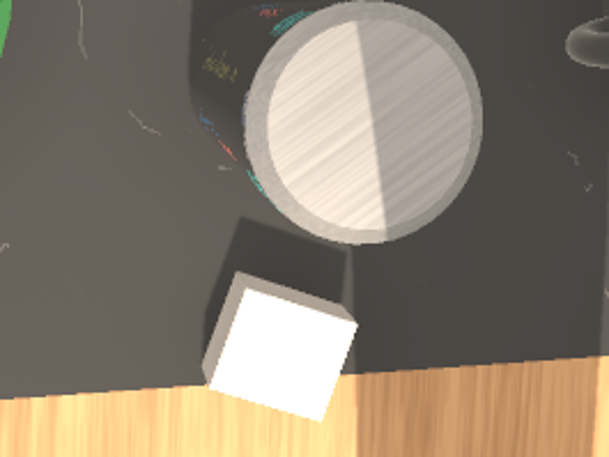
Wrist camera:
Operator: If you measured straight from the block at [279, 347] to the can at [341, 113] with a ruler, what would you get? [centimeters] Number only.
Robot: 14.0
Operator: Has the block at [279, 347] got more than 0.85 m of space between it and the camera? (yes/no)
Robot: no
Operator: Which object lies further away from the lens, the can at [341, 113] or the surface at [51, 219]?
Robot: surface at [51, 219]
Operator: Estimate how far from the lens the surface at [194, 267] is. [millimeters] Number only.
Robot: 367
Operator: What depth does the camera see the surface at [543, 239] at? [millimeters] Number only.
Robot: 390
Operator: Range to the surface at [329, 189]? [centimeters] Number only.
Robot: 23.2
